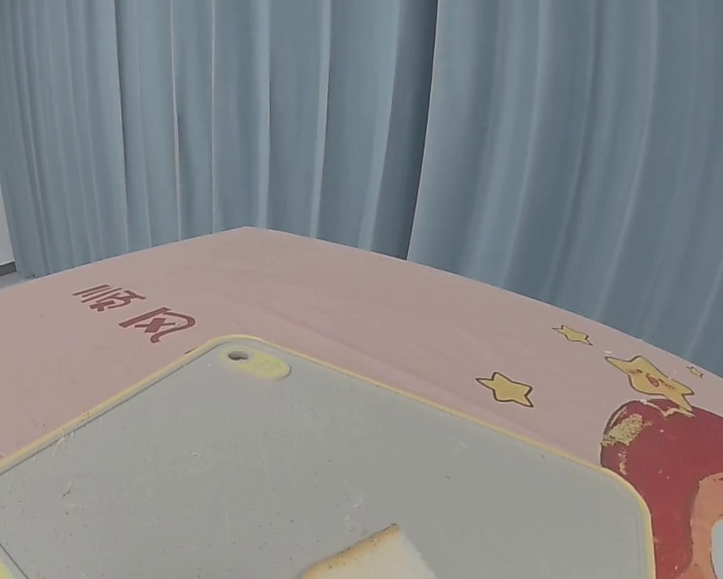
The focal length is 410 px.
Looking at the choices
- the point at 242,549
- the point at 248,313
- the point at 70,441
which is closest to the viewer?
the point at 242,549

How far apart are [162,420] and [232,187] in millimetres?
1242

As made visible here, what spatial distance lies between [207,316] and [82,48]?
6.329 feet

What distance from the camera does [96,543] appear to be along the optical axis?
99 mm

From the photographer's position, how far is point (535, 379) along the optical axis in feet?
0.91

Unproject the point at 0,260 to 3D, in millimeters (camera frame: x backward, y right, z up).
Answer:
(-2356, -2658, 385)

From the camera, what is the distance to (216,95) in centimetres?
121.9

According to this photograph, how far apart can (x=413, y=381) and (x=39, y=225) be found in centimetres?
273.1

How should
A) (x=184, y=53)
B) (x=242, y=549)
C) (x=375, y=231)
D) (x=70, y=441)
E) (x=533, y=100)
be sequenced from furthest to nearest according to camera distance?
(x=184, y=53), (x=375, y=231), (x=533, y=100), (x=70, y=441), (x=242, y=549)

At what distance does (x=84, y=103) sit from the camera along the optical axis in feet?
5.09

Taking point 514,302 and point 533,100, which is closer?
point 514,302

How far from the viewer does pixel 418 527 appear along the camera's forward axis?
0.458 feet

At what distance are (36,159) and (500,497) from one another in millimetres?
2698

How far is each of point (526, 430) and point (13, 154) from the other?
3.09 meters

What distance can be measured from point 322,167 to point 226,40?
0.54 meters

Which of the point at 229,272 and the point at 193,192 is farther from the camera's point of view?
the point at 193,192

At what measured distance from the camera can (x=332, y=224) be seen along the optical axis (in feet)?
3.74

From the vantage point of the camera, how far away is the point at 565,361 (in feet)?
1.03

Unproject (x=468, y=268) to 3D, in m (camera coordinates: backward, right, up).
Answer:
(-0.991, 0.246, 0.051)

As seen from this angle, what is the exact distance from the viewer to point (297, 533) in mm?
125

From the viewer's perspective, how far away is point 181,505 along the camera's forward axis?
0.12 m

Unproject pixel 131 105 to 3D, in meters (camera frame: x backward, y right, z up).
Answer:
(-1.430, -0.837, 0.778)

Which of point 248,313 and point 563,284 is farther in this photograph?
point 563,284
